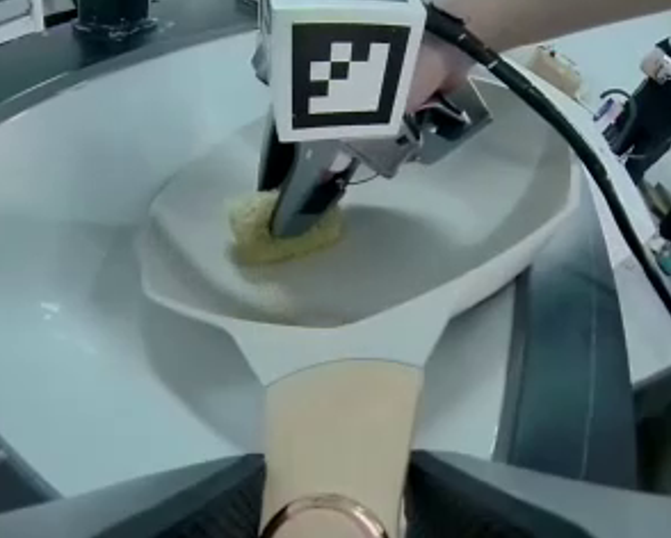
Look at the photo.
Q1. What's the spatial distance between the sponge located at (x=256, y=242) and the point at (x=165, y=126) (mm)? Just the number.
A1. 123

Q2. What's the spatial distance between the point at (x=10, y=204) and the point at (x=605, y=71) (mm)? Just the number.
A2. 4890

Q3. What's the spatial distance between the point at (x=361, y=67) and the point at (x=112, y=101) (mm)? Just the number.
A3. 188

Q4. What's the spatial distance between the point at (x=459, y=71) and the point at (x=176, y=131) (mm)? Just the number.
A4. 218

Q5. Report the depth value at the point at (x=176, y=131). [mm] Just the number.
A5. 258

